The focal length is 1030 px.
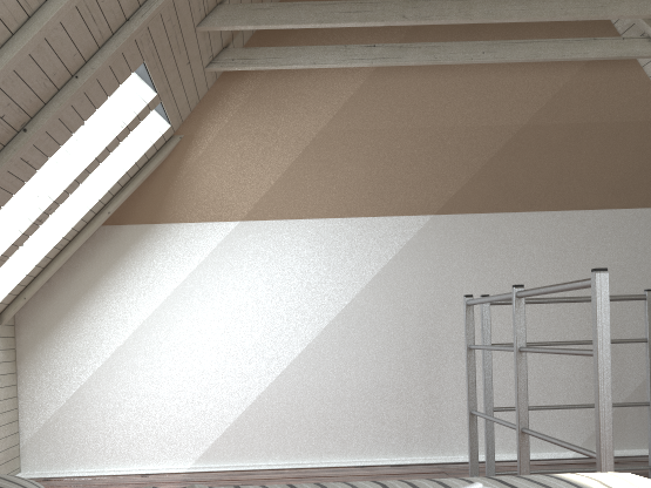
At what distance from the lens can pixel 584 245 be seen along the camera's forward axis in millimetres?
5487

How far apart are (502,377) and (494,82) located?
1.50m

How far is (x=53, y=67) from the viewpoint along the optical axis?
10.2 ft

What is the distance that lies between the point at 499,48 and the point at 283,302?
1656 millimetres

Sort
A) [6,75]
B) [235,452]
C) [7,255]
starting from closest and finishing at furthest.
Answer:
[6,75]
[7,255]
[235,452]

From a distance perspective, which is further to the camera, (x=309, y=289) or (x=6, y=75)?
(x=309, y=289)

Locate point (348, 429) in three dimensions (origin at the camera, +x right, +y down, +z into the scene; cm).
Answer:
(12, 97, 532)

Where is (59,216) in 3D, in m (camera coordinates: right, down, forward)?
(-1.25, -0.13, 4.85)

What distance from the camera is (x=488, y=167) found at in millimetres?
5329

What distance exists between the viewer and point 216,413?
5288mm

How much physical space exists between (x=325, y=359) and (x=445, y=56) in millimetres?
1653

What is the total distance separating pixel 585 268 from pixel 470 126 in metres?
1.00

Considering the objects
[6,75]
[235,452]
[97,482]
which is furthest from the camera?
[235,452]

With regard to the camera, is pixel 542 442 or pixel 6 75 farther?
pixel 542 442

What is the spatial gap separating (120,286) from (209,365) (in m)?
0.62

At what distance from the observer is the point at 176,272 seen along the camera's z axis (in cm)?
534

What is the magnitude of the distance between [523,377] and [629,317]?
8.14 ft

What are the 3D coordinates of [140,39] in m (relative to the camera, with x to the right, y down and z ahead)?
(-0.63, -0.69, 3.57)

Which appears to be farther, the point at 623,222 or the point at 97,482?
the point at 623,222

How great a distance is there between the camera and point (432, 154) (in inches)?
207

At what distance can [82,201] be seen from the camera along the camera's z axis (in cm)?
486

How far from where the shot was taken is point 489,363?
4.02 meters

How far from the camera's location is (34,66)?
2.97m
